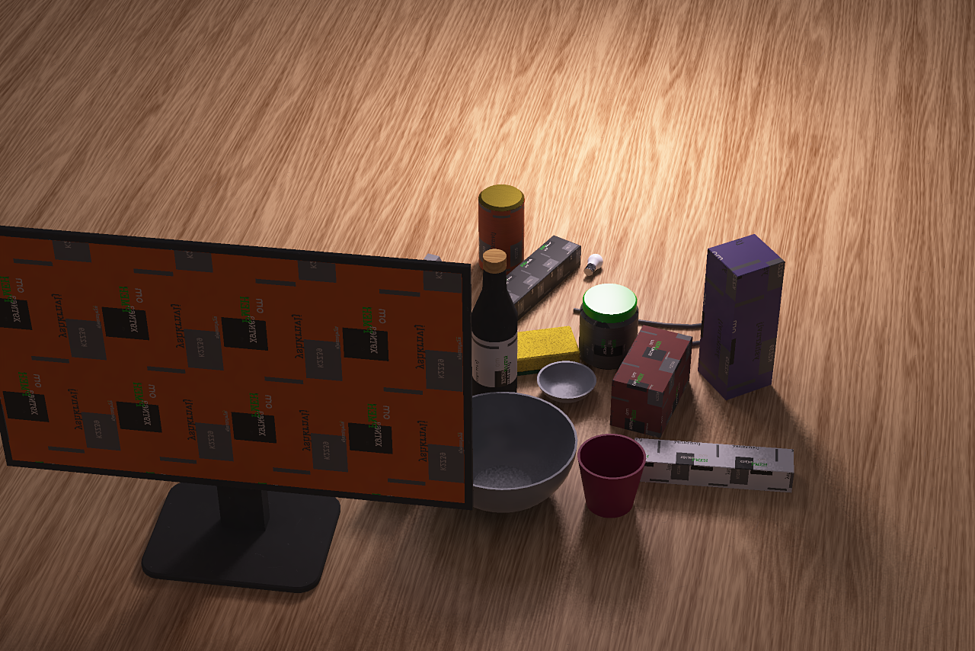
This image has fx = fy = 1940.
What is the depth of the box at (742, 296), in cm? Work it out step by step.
Actual size: about 22.0 cm
Opposite edges: (734, 396), (747, 236)
Size in the image = sqrt((747 - 734)^2 + (396 - 236)^2) = 161 px
Distance from the camera = focal length * actual size / size in the image = 1940 * 22.0 / 161 = 265.1 cm
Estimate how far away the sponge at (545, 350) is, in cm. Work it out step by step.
Actual size: about 8.4 cm
Opposite edges: (517, 354), (577, 346)
Size in the image = sqrt((577 - 517)^2 + (354 - 346)^2) = 61 px
Distance from the camera = focal length * actual size / size in the image = 1940 * 8.4 / 61 = 267.1 cm
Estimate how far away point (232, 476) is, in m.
2.324
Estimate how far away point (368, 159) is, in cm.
307.3
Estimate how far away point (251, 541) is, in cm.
237.3
